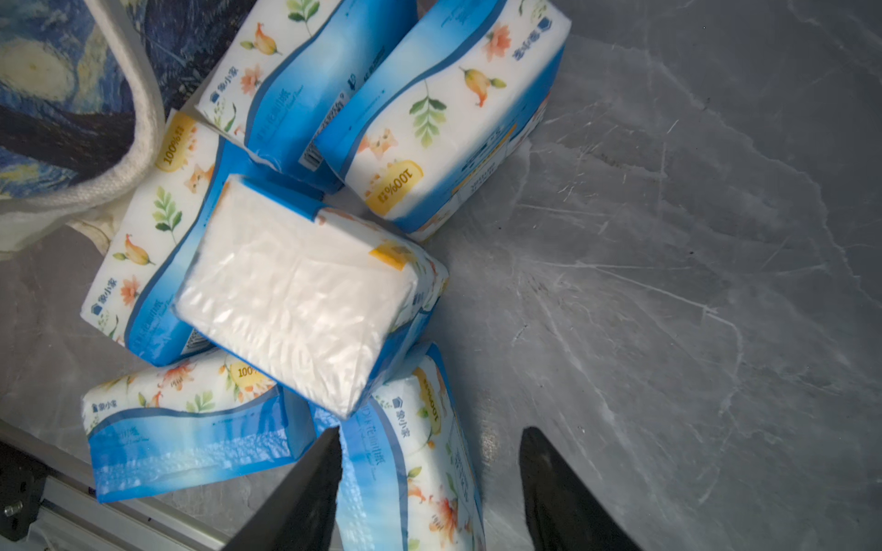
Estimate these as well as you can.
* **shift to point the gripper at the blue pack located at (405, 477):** 1.4 cm left; 7.2 cm down
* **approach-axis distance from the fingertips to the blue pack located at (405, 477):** 3.4 cm
